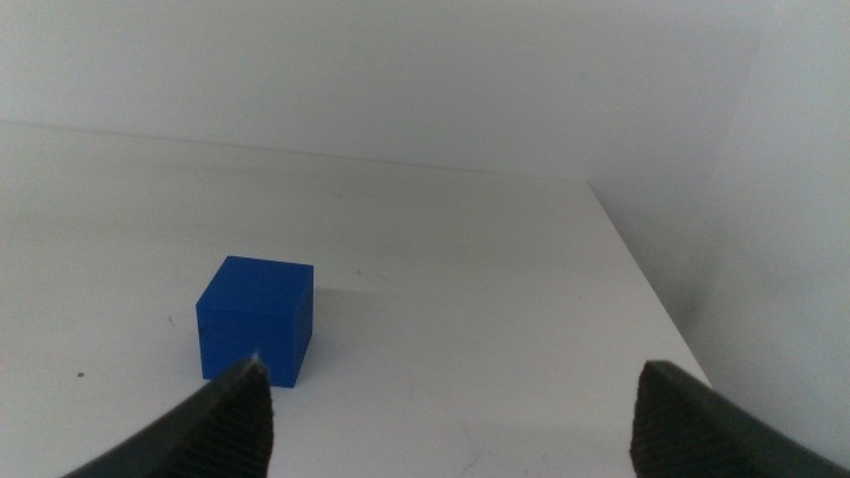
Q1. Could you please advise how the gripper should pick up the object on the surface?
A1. Close the two fingers gently on opposite flat sides of it, then lift it straight up.

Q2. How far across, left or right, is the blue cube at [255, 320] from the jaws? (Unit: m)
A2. left 0.096

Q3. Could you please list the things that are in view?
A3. A blue cube on a white surface, pale walls behind and to the right, and two dark gripper fingers at the bottom edge.

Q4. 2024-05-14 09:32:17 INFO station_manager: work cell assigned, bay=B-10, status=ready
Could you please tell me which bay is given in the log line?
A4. Bay B-10

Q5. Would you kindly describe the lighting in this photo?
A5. The lighting is rather dim and soft, with the far wall looking grey.

